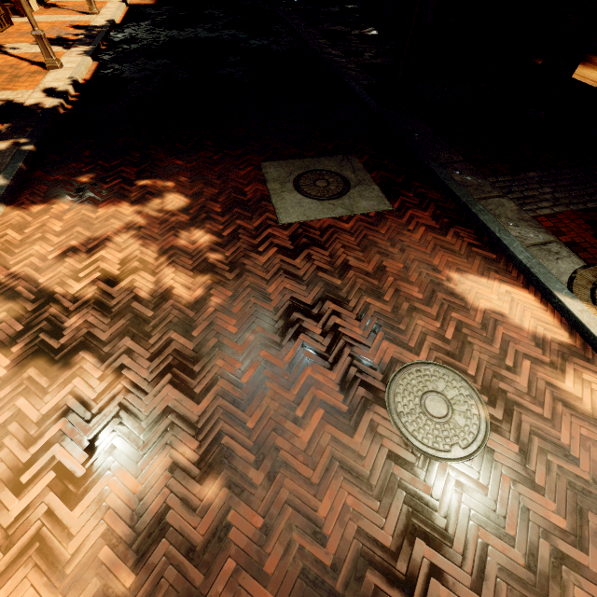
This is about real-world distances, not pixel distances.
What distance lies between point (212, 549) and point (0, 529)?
174 centimetres

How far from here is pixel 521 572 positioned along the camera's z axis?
2.34m

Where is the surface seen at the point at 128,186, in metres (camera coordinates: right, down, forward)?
(-3.15, -2.08, 5.52)

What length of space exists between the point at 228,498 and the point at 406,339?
8.25ft

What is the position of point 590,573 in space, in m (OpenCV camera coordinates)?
(2.29, 2.16, 2.35)

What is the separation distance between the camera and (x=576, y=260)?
4.35 metres

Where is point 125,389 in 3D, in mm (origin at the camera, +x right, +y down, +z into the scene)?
(-1835, 965, 3166)

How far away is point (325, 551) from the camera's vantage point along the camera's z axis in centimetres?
239

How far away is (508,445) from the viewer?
2.91 metres

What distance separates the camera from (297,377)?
10.8 ft

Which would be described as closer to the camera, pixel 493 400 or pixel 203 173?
pixel 493 400

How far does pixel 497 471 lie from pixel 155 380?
3.51m

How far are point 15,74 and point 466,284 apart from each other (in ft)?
43.5

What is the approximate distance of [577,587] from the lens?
2299mm

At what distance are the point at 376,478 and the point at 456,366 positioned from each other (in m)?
1.57

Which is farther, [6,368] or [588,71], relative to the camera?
[588,71]

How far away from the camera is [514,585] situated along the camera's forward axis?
229 cm

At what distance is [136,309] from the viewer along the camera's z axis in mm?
3811

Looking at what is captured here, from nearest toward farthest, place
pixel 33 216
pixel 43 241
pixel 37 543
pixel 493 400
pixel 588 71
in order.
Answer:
pixel 37 543 < pixel 493 400 < pixel 43 241 < pixel 33 216 < pixel 588 71

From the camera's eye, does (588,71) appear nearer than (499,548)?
No

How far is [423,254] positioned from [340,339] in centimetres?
207

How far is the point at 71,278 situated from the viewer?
4.11 metres

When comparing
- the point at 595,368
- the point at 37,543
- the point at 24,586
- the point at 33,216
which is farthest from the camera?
the point at 33,216
